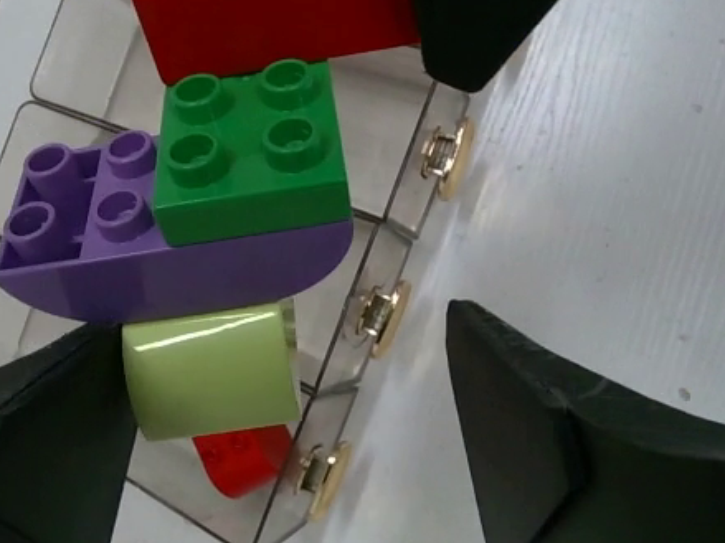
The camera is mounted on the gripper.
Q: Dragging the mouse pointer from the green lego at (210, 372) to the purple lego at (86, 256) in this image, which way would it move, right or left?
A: Left.
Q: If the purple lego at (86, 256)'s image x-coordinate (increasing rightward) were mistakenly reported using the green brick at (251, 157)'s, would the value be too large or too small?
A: Too large.
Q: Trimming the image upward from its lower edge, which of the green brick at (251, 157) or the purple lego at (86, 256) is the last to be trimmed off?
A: The green brick.
